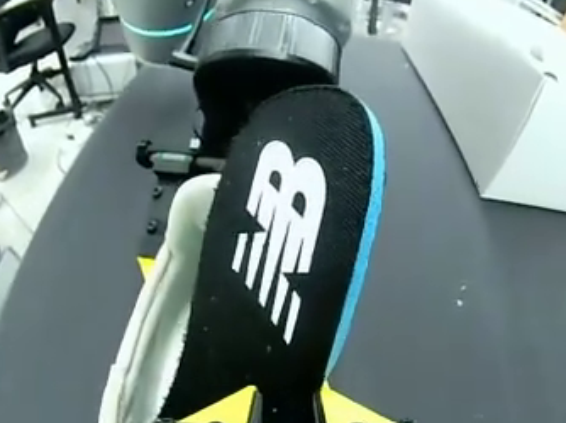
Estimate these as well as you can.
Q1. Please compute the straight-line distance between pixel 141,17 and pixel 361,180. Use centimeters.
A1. 27.9

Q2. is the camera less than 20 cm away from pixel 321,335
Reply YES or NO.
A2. YES.

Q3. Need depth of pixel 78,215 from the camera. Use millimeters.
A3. 273

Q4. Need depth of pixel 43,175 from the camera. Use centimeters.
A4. 141.1

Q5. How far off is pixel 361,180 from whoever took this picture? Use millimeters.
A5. 101

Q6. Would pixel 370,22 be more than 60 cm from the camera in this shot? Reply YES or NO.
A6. YES.

